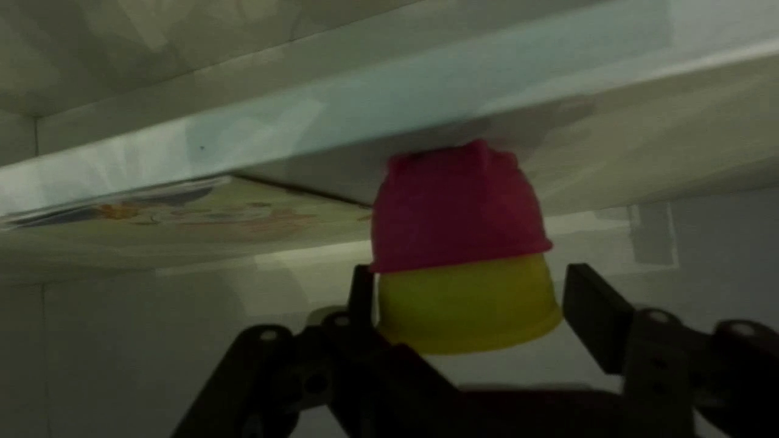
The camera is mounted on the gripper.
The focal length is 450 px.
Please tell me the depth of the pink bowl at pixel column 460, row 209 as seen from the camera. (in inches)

About 5.2 inches.

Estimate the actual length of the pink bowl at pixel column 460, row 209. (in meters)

Roughly 0.053 meters.

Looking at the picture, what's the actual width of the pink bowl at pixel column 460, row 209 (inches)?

That'd be about 1.4 inches.

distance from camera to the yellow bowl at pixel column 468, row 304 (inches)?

The depth is 5.1 inches.

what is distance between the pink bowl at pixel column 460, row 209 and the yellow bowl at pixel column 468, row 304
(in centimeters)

It comes to 2.8 centimeters.

